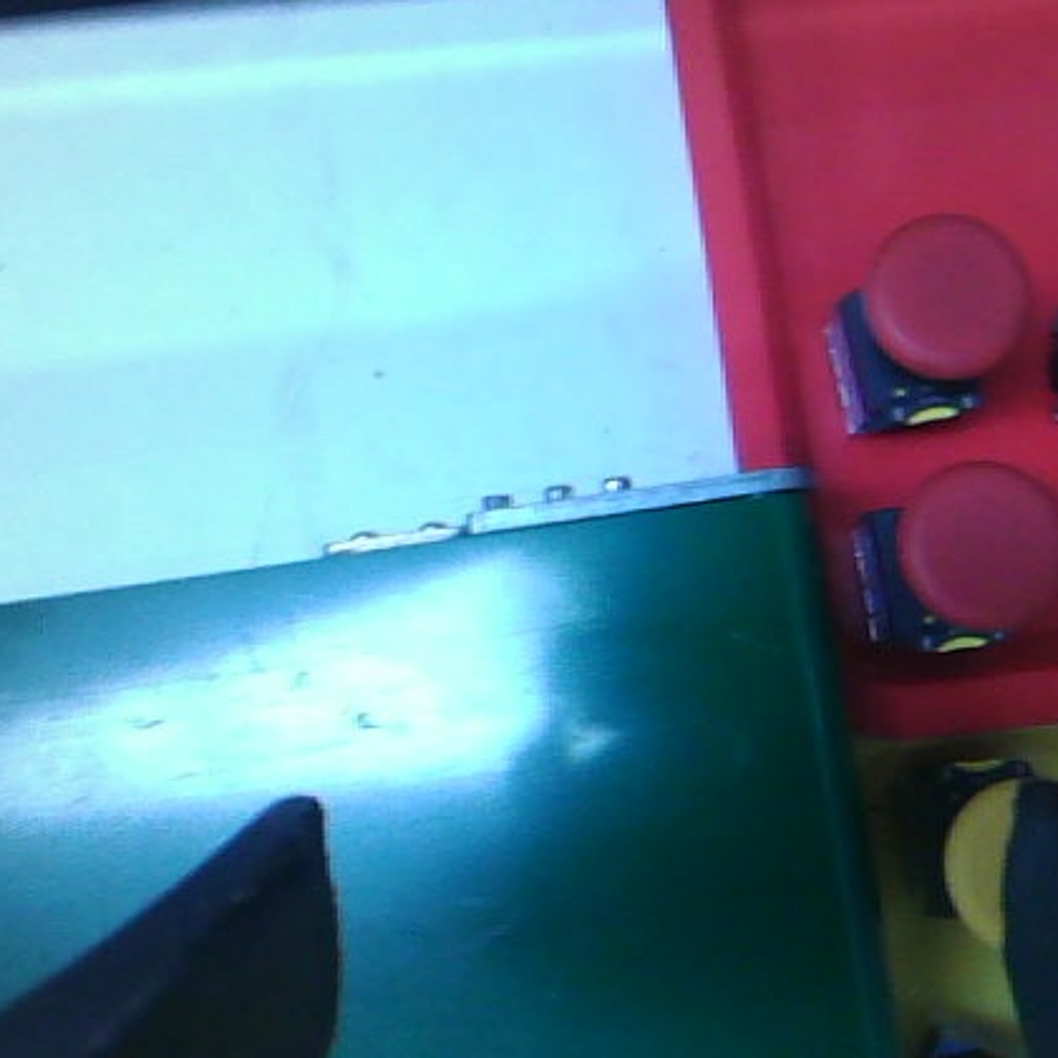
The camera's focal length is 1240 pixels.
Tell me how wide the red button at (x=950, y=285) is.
0.037 m.

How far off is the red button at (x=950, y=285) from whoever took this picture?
0.282 m.

